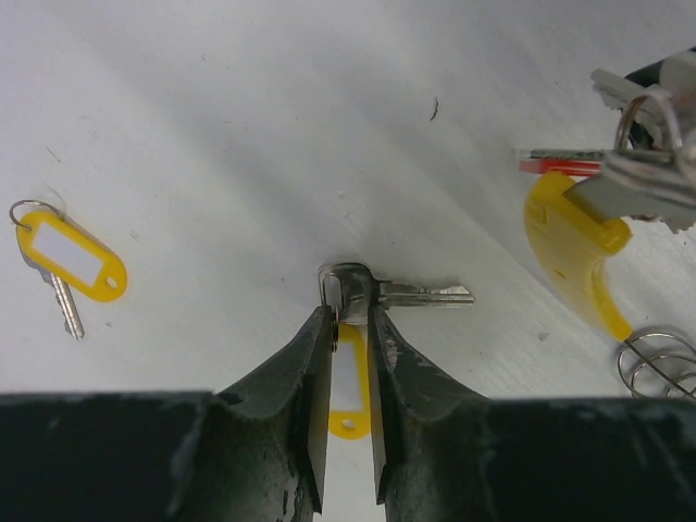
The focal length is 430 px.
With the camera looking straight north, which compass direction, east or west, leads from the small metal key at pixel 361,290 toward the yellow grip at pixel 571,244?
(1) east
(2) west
1
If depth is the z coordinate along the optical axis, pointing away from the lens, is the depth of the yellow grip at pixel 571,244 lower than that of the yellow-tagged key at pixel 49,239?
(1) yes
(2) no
1
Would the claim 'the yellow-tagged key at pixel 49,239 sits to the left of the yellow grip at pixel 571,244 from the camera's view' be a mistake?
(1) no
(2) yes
1
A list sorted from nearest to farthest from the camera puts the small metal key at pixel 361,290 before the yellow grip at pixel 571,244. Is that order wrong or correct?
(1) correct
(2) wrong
2
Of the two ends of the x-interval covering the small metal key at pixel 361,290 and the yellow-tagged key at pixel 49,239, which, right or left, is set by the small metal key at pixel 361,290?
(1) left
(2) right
2
